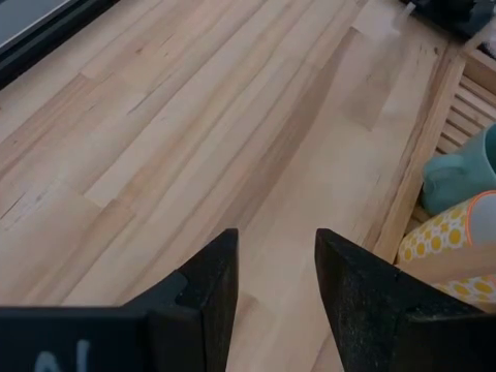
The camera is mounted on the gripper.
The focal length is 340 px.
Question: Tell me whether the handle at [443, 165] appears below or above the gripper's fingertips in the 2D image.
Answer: above

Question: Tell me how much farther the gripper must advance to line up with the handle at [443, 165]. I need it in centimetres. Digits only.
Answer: 20

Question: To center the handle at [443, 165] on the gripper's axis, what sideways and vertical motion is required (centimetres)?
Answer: 17 to the right, then 3 down

